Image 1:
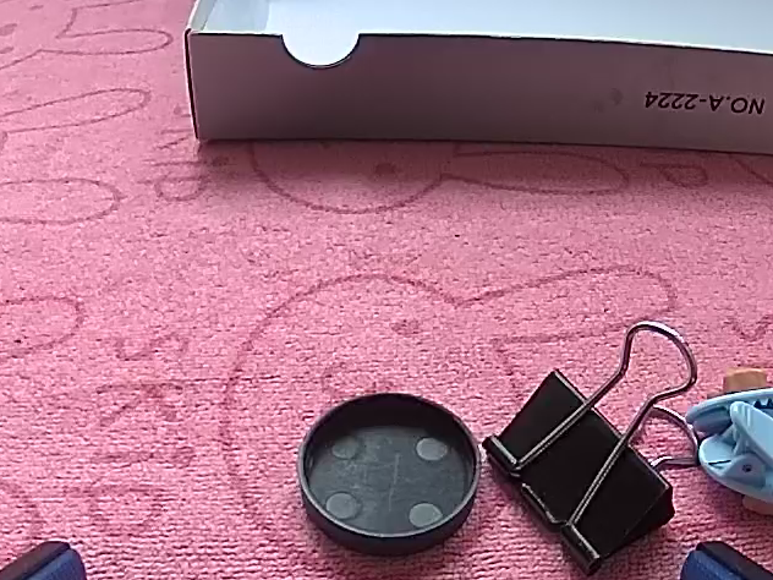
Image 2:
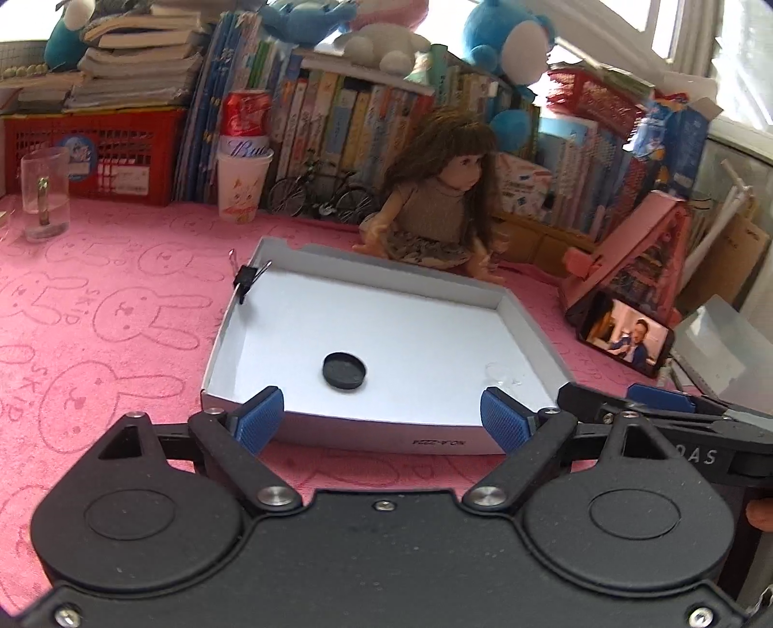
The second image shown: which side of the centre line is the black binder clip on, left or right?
left

